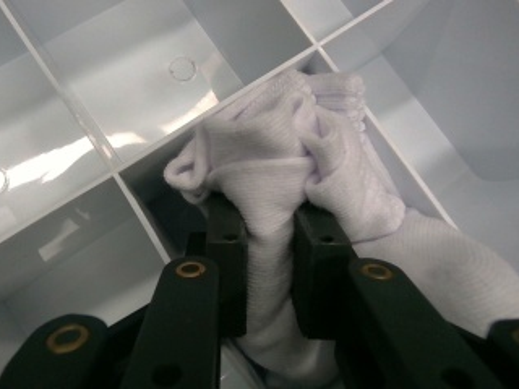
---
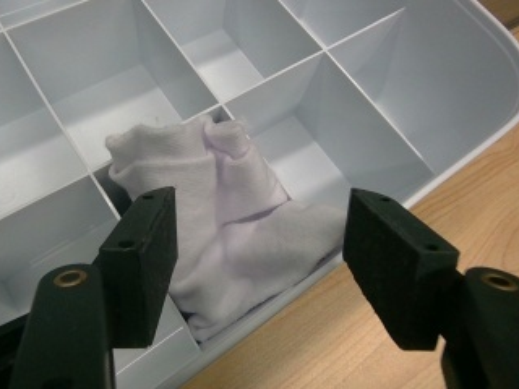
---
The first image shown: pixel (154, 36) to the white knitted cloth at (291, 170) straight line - 19 centimetres
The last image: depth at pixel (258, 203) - 18 centimetres
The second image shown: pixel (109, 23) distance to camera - 22 centimetres
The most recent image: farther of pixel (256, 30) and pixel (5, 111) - Pixel (256, 30)
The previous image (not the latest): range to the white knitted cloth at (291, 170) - 9 centimetres
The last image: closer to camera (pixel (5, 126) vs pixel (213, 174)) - Pixel (213, 174)
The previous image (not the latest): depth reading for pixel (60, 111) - 22 centimetres
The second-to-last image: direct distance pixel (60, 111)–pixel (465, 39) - 25 centimetres
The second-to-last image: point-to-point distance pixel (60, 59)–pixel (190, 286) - 22 centimetres
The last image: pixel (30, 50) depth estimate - 20 centimetres
